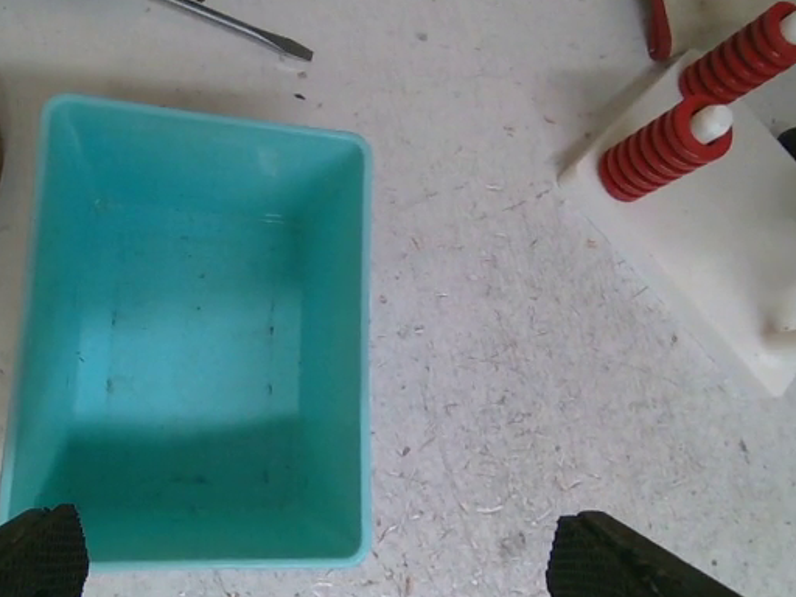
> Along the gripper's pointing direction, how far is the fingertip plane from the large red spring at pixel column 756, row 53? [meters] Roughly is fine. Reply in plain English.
The approach depth from the fingertips to the large red spring at pixel column 756, row 53 is about 0.25 m.
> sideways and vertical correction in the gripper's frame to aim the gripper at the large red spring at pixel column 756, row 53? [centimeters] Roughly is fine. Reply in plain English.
To center the large red spring at pixel column 756, row 53 on the tool axis, the gripper moves 21 cm to the right and 7 cm up.
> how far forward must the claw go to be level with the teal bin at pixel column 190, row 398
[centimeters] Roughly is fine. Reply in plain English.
The gripper's remaining advance to be level with the teal bin at pixel column 190, row 398 is 14 cm.
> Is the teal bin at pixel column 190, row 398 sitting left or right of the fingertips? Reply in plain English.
Horizontally, the teal bin at pixel column 190, row 398 is offset from the gripper to the left.
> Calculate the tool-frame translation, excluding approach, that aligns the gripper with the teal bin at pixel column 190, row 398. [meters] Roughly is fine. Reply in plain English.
To center the teal bin at pixel column 190, row 398 on the tool axis, the gripper moves 0.06 m to the left and 0.06 m down.
